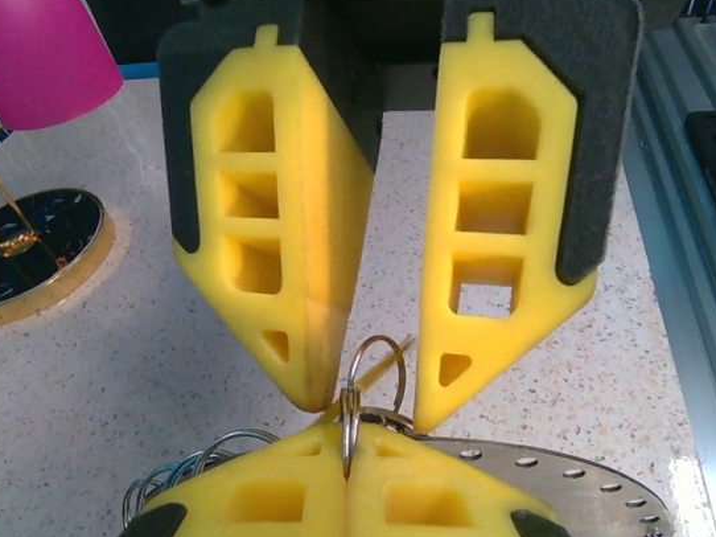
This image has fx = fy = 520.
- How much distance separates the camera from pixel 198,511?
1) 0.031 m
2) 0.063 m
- 2) 0.063 m
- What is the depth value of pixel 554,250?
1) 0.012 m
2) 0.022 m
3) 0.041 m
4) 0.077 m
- 4) 0.077 m
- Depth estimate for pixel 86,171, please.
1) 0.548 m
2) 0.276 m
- 1) 0.548 m
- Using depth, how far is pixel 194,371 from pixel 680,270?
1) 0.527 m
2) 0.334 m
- 2) 0.334 m
